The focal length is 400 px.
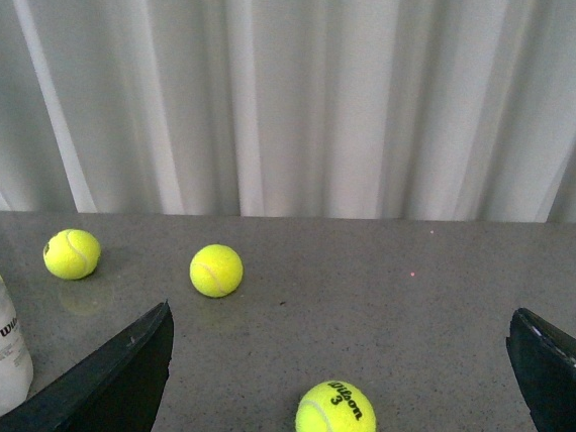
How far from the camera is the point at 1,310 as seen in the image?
0.340 meters

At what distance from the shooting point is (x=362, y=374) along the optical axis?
1.366 feet

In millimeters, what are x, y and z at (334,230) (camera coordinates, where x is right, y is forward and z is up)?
(79, 671, -25)

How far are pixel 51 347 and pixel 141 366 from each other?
0.457 meters

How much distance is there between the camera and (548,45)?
0.576 metres

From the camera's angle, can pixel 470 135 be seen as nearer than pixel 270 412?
No

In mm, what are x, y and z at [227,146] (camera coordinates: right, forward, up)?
(-99, 677, 115)

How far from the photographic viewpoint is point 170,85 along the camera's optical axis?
59.9 cm

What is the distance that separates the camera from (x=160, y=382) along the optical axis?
9.2 cm

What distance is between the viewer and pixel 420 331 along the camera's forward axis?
47.0 centimetres

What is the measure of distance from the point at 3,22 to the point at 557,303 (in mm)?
856

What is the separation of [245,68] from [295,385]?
433 mm

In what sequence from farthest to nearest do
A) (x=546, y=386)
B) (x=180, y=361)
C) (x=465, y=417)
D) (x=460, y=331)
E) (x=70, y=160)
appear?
(x=70, y=160) > (x=460, y=331) > (x=180, y=361) > (x=465, y=417) > (x=546, y=386)

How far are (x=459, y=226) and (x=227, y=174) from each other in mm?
411

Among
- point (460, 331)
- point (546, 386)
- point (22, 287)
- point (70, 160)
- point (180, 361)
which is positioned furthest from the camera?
point (70, 160)

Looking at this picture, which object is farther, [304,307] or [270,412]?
[304,307]

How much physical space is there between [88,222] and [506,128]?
71.2 cm

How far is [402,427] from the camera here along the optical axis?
364 millimetres

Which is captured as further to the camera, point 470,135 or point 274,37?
point 470,135

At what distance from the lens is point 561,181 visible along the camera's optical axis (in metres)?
0.685

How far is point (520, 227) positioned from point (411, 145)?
241 mm

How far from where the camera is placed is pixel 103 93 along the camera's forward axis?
2.099 feet

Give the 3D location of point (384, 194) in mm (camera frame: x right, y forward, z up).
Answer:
(169, 701, 38)
